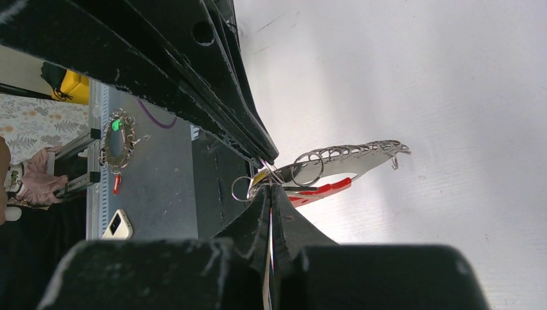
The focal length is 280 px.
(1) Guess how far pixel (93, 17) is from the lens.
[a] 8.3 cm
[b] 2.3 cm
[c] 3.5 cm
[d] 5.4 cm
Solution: a
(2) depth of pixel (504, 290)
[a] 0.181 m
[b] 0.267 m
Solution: b
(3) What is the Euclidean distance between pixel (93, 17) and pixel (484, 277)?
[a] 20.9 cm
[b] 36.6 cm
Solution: b
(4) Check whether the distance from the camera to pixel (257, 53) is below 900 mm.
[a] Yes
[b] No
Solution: a
